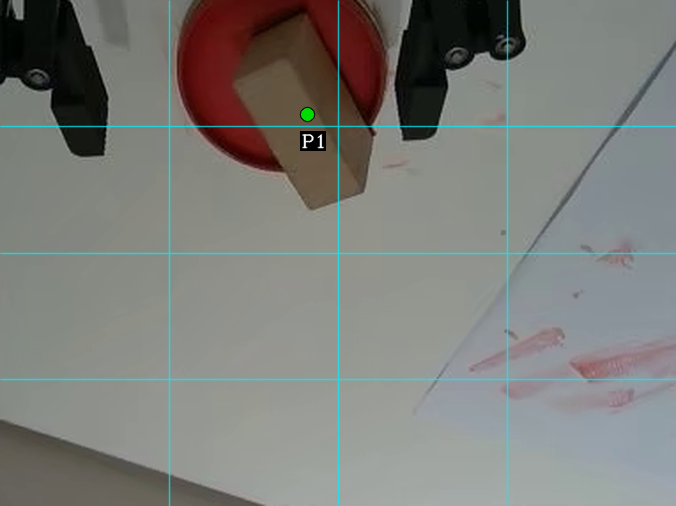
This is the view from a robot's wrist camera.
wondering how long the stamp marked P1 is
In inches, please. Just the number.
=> 2.2
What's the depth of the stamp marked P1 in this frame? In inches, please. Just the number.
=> 7.7
